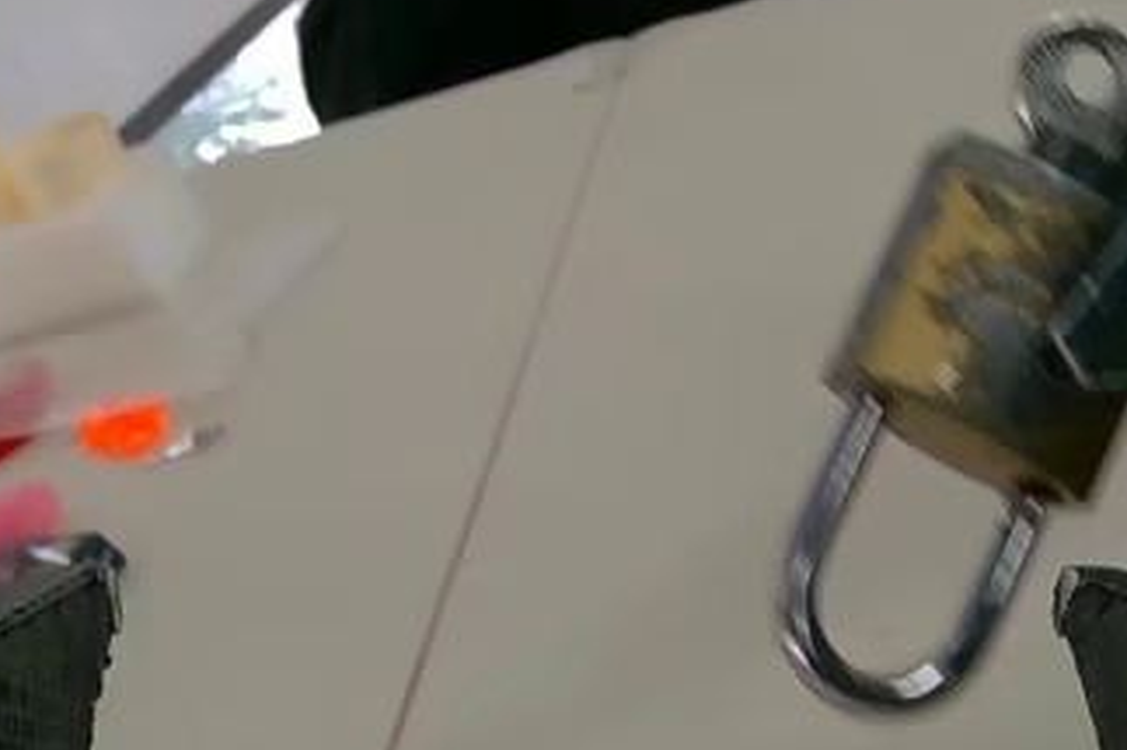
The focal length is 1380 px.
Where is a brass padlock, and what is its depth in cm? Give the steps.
Pixel: (943, 364)
Edges: (859, 313), (1115, 432)
Apparent size = sqrt((1115 - 859)^2 + (432 - 313)^2) = 282 px
Physical size: about 2.4 cm
Depth = focal length * physical size / apparent size = 1380 * 2.4 / 282 = 11.7 cm
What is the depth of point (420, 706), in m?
0.347
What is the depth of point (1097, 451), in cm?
11.8
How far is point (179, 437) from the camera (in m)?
0.522
